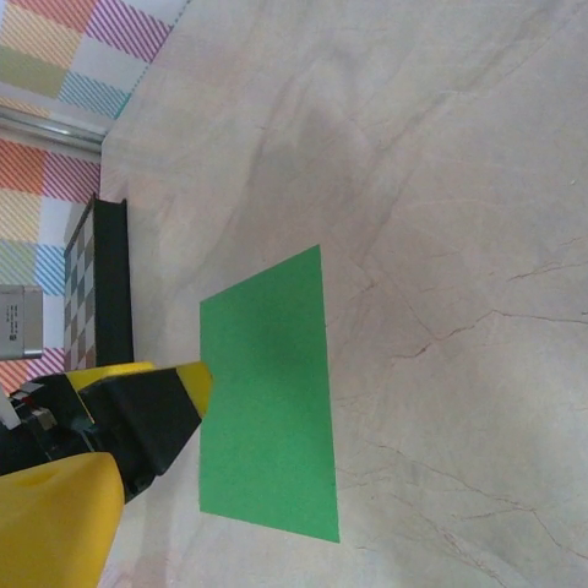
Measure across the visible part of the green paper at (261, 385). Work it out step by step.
True size ≈ 18.7 cm
Edges: (255, 276), (269, 525)
Size in the image = √((269 - 255)² + (525 - 276)²) = 249 px
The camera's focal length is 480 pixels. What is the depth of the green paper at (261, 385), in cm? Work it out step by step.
Depth = focal length × true size / size in the image = 480 × 18.7 / 249 = 36.0 cm
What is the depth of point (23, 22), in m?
0.631
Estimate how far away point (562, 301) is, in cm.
20.0
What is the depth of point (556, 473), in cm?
19.4
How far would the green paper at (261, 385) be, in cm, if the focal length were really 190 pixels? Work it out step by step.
Depth = focal length × true size / size in the image = 190 × 18.7 / 249 = 14.3 cm
